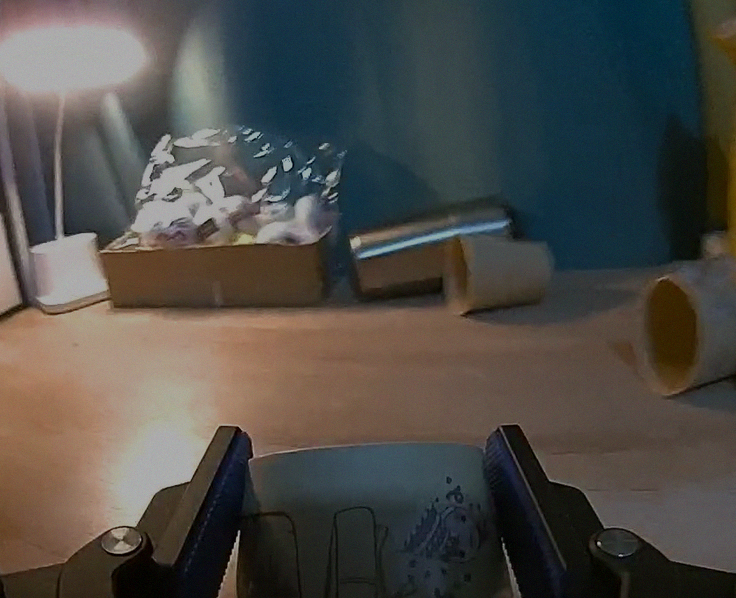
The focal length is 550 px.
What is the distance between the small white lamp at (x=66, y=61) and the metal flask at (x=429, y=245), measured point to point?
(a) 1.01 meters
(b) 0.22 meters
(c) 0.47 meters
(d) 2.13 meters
(c) 0.47 meters
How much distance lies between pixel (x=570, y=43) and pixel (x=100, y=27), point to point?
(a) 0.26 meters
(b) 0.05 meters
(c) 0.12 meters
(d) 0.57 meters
(d) 0.57 meters
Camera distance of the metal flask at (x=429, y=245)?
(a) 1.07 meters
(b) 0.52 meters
(b) 0.52 meters
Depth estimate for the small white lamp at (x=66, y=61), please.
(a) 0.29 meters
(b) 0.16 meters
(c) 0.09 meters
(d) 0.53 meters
(d) 0.53 meters
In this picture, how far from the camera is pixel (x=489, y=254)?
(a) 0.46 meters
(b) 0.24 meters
(a) 0.46 meters
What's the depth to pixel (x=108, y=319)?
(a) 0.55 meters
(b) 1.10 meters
(a) 0.55 meters
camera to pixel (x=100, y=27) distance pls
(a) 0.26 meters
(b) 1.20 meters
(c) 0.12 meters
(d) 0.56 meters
(d) 0.56 meters
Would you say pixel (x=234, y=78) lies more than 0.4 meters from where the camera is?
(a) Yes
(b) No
(a) Yes
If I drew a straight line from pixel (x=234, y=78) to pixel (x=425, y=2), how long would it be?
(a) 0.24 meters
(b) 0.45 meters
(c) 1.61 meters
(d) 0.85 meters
(a) 0.24 meters
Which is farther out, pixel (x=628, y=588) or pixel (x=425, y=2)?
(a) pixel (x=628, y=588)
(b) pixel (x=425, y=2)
(b) pixel (x=425, y=2)
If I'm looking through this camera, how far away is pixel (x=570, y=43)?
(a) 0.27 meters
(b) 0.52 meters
(b) 0.52 meters
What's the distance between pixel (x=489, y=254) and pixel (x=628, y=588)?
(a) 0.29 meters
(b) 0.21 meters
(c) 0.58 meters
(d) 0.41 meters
(d) 0.41 meters
